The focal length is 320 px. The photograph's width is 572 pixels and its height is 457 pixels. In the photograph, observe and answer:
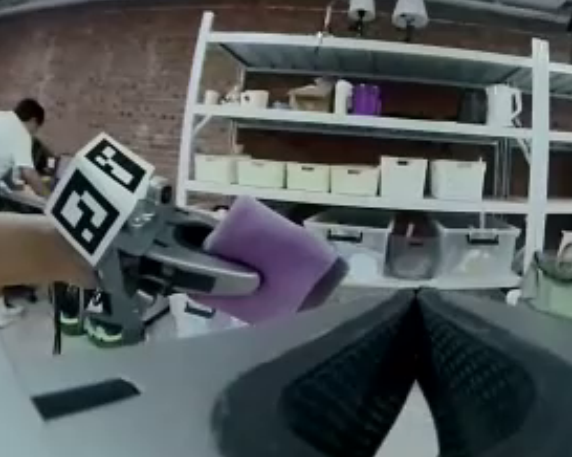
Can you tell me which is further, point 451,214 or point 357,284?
point 451,214

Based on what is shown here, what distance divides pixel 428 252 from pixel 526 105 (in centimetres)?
140.3

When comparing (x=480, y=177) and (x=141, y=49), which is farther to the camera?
(x=141, y=49)

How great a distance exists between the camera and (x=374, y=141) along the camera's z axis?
2.117 m

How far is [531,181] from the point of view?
135.2cm

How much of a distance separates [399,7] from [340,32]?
71.4 cm

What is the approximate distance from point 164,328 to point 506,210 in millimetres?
2316

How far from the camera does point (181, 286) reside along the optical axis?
0.323 m

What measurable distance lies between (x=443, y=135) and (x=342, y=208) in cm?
85.5

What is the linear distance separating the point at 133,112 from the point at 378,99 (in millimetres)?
2126

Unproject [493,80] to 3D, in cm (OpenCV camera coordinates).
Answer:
(135.2, -96.4, 164.4)

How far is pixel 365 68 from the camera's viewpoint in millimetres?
1891

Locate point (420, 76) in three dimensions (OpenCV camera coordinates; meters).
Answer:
(0.878, -1.039, 1.881)

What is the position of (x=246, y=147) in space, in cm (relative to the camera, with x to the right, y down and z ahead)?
(-30.7, -57.2, 239.1)

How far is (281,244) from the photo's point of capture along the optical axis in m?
0.323

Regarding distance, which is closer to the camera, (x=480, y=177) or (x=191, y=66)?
(x=480, y=177)

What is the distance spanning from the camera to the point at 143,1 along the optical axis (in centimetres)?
249.9

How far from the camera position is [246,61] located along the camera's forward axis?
7.060 ft

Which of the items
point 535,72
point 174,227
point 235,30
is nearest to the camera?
point 174,227

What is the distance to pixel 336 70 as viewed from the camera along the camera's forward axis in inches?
80.90

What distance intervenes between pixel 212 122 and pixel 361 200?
140.9 cm

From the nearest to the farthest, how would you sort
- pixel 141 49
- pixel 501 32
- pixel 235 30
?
pixel 501 32, pixel 235 30, pixel 141 49

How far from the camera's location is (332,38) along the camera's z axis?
151.2 centimetres
